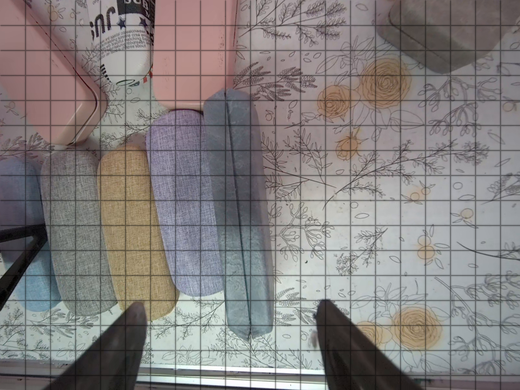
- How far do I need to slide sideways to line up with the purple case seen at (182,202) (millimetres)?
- 43 millimetres left.
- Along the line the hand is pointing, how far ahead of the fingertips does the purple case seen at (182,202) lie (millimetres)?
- Estimated 103 millimetres.
